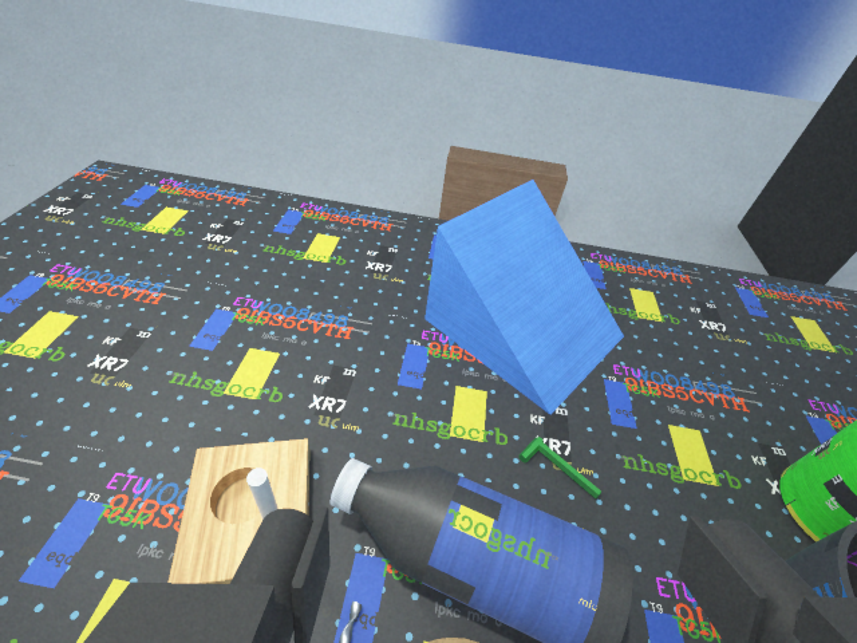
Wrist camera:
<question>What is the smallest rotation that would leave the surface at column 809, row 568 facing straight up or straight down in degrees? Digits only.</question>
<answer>88</answer>
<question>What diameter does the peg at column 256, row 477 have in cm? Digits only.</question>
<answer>0.9</answer>
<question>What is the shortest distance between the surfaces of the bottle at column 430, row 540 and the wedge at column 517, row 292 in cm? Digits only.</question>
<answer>10.6</answer>
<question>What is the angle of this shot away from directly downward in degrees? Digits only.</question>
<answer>45</answer>
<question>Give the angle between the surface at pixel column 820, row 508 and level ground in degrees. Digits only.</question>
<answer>90</answer>
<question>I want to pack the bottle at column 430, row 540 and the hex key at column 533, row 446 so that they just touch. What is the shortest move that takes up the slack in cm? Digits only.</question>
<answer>4.9</answer>
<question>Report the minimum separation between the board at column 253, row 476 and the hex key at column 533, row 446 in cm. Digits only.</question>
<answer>15.3</answer>
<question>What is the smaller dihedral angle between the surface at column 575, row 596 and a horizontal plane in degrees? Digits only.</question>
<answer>28</answer>
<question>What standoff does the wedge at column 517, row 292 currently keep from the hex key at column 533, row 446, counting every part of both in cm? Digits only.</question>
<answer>3.0</answer>
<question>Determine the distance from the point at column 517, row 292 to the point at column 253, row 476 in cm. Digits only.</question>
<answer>25.3</answer>
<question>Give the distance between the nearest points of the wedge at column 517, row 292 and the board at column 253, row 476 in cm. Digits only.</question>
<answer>16.2</answer>
